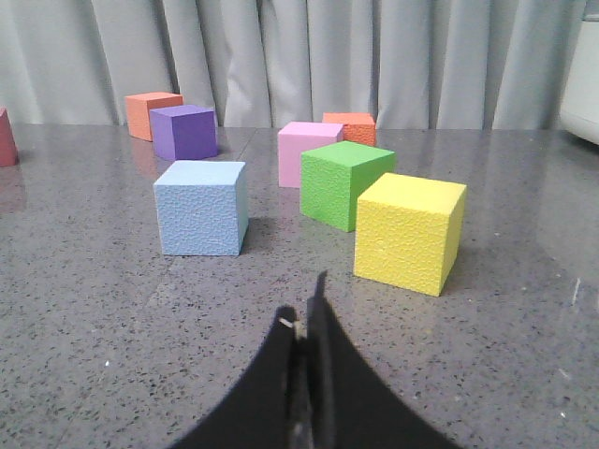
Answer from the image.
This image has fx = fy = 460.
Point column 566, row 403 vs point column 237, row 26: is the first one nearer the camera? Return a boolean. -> true
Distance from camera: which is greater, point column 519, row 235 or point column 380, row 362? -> point column 519, row 235
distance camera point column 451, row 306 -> 29.4 centimetres
